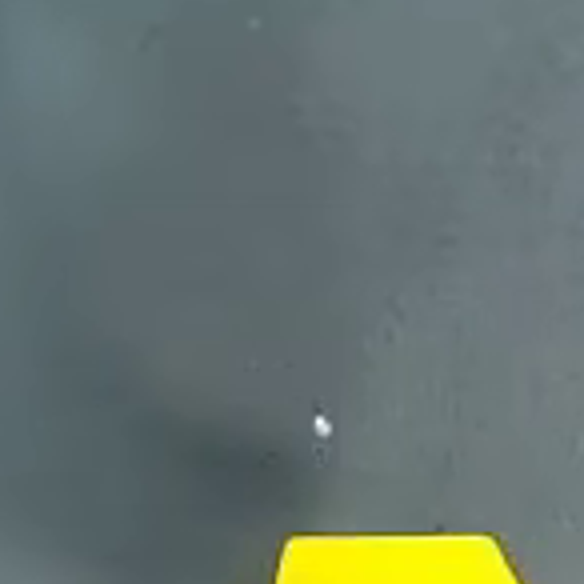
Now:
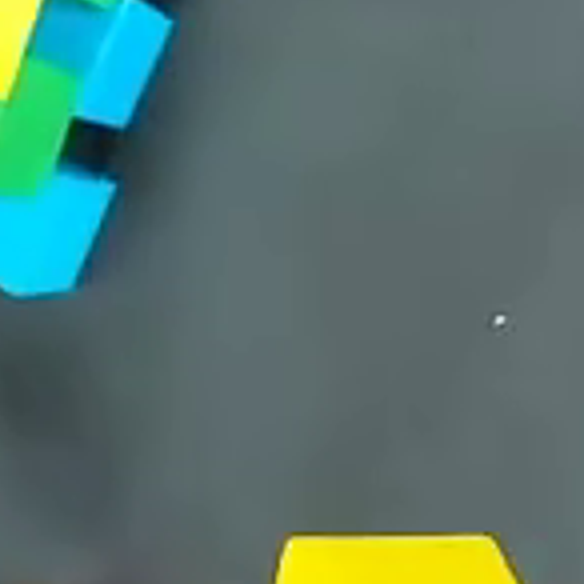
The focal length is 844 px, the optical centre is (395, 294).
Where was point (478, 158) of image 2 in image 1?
[306, 179]
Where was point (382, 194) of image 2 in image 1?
[158, 227]
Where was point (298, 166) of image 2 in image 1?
[38, 178]
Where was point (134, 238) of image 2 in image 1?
out of view
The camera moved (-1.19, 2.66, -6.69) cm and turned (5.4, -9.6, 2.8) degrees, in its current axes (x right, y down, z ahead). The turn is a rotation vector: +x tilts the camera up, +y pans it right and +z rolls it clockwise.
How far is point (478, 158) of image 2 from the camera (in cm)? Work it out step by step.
Match in image 1: (306, 179)
Lens distortion: small
Corrected for the turn = (306, 179) rotated by (-5.4, 9.6, -2.8) degrees = (444, 261)
Disparity in y = 261 − 158 = 103 px
Pixels from centre = 261 − 294 = -33 px
Depth = (focal length × move down − pixels from centre × move ahead) ÷ disparity = (844 × 2.66 − (-33) × (-6.69)) ÷ 103 = (2245.04 − 220.77) ÷ 103 = 2024.27 ÷ 103 = 19.7 cm
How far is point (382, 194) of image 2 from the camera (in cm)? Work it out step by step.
Match in image 1: (158, 227)
Lens distortion: too large to triangulate
Depth by eye ≈ 19.8 cm
